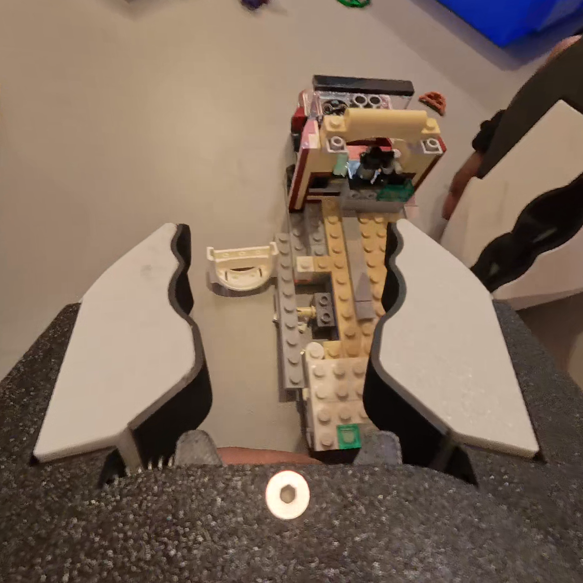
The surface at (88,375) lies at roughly 73 mm from the camera.
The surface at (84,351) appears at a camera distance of 77 mm.
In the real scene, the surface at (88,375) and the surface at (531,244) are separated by 187 mm, point to point.
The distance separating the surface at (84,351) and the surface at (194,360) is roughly 23 mm.
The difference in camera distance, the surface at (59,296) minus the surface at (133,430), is 104 mm.
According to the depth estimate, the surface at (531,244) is 172 mm from the camera.
